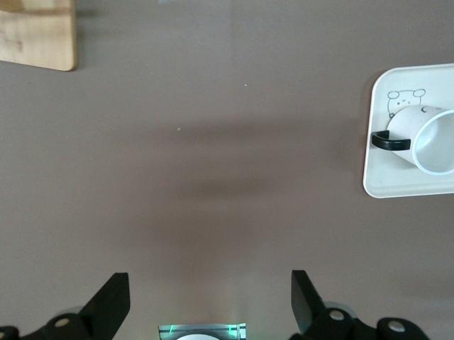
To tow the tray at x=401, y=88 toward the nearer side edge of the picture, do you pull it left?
No.

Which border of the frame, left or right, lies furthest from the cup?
Left.

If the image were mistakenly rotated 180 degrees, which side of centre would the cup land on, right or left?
Left.

